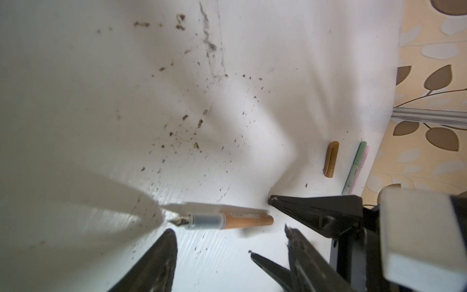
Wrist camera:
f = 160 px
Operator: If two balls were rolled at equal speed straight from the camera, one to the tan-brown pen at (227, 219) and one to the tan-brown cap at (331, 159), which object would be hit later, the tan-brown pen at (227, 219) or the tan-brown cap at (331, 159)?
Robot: the tan-brown cap
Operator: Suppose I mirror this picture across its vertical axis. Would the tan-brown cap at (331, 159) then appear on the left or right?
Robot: left
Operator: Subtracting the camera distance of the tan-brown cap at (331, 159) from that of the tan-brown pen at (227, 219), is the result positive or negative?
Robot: negative
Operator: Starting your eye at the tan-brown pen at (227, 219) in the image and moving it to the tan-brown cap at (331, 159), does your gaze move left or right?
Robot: right
